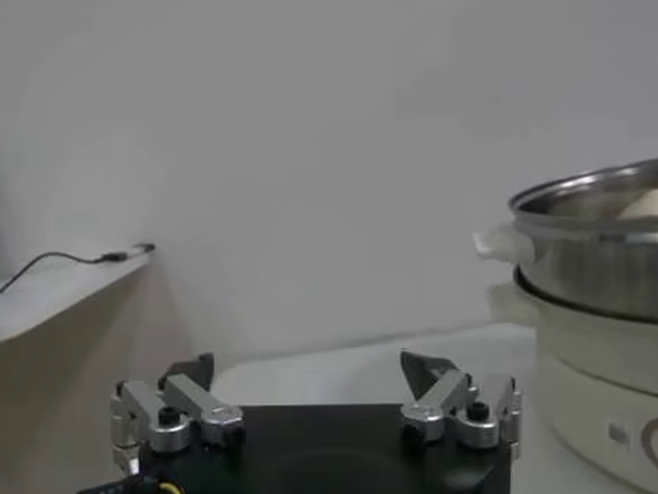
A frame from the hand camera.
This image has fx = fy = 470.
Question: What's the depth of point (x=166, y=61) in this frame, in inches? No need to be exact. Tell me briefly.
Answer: From the lens, point (x=166, y=61) is about 26 inches away.

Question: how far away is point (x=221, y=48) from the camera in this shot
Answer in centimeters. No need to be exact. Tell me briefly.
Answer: Along the camera's viewing axis, point (x=221, y=48) is 67 centimeters out.

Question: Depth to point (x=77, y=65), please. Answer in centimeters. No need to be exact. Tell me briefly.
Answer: The z-distance from the camera to point (x=77, y=65) is 68 centimeters.

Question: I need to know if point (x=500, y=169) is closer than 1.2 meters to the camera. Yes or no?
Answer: Yes

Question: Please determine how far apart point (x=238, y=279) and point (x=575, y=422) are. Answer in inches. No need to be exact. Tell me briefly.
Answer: From point (x=238, y=279) to point (x=575, y=422) it is 19 inches.

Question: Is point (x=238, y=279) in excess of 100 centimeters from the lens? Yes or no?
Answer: No

